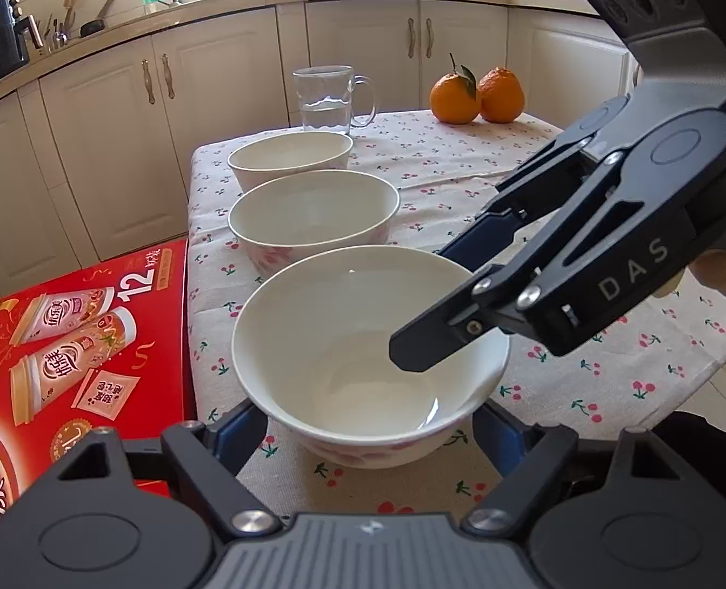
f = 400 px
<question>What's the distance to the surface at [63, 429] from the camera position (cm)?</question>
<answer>20.7 cm.</answer>
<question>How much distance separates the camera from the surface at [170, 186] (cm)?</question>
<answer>114.2 cm.</answer>
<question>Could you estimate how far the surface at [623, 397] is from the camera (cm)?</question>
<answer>17.7 cm.</answer>
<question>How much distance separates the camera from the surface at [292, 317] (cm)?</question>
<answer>18.0 cm.</answer>
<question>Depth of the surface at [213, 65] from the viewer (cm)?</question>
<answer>97.7 cm.</answer>
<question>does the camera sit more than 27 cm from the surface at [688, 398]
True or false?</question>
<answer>False.</answer>
